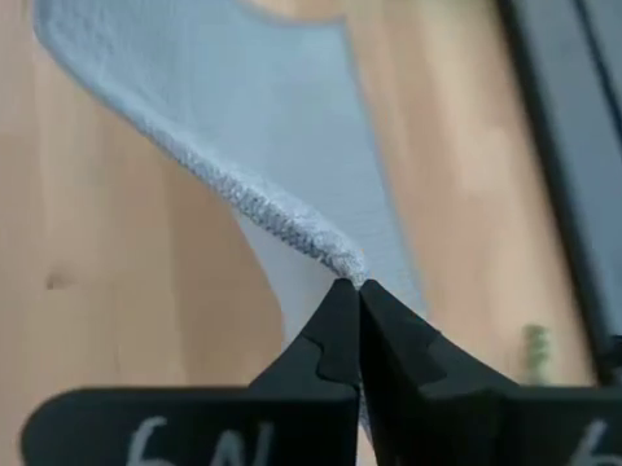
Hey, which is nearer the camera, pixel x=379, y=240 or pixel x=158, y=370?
pixel x=158, y=370

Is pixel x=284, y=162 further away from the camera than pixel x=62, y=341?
yes

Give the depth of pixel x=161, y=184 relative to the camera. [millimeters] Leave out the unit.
366

